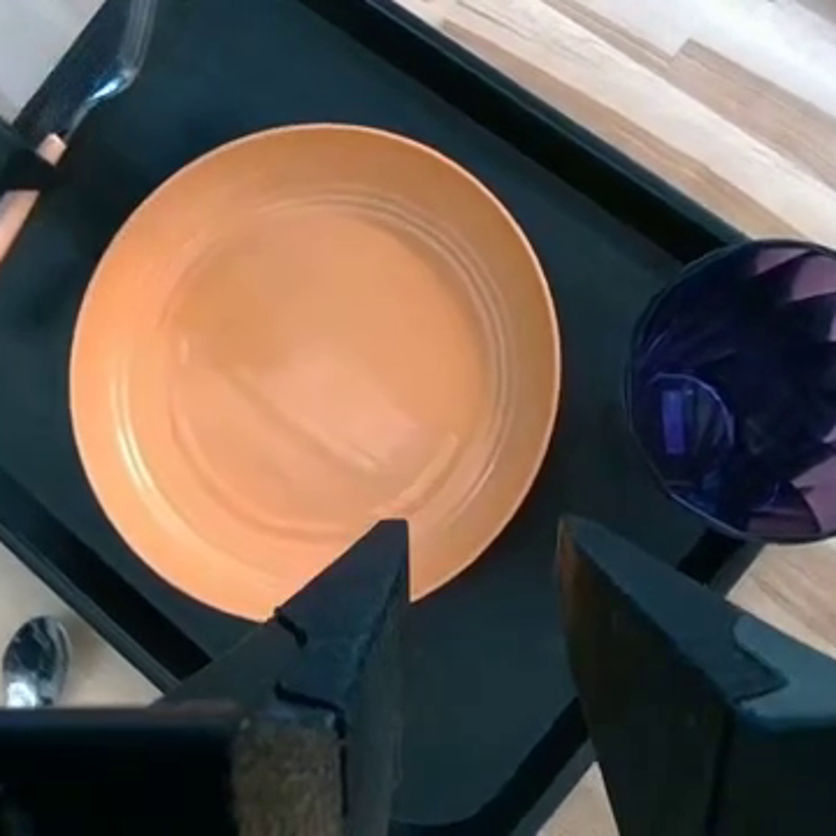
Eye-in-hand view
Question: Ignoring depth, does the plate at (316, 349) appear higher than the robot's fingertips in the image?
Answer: Yep

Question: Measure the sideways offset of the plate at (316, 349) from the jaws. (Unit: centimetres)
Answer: Left 6.7 cm

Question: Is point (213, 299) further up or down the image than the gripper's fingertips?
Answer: Up

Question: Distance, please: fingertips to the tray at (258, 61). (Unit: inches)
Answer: Roughly 15.9 in

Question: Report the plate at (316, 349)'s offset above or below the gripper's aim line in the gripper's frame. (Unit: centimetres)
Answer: Down 5.1 cm

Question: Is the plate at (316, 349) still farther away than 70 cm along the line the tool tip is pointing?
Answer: Nope

